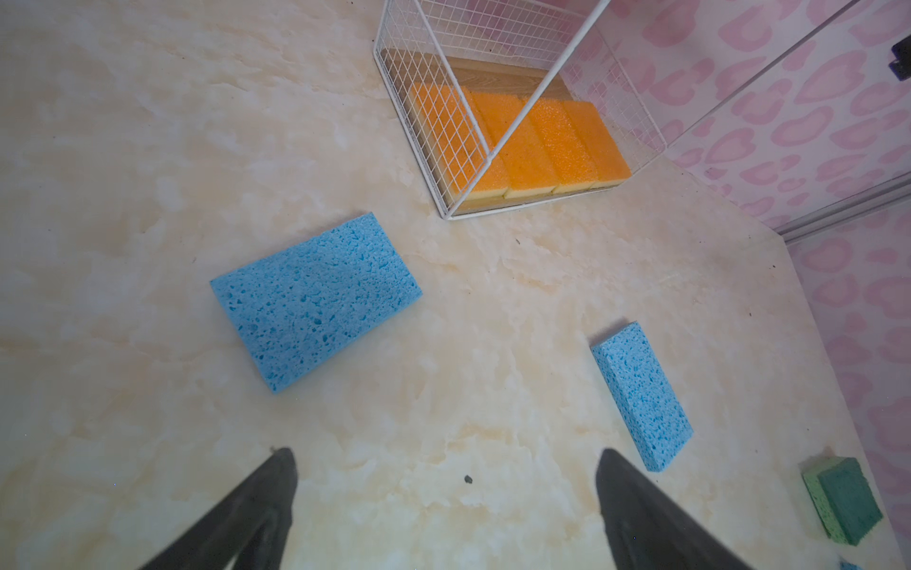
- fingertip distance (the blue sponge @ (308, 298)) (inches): 6.2
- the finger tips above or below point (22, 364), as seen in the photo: below
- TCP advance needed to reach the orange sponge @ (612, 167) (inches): 14.5
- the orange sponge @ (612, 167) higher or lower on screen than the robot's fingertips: higher
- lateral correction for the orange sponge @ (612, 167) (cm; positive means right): +22.3
